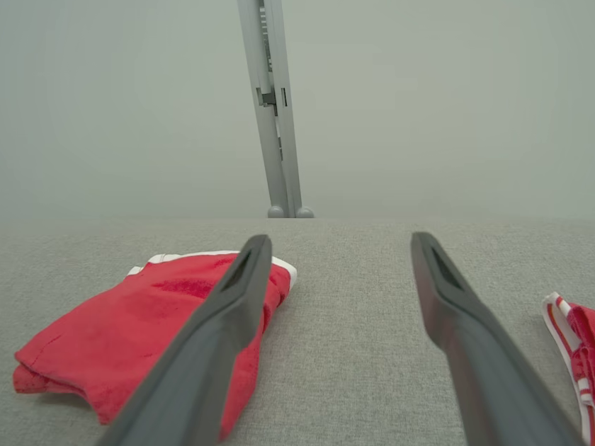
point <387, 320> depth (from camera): 292 mm.
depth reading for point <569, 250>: 359 mm.
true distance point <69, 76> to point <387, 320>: 851 mm.
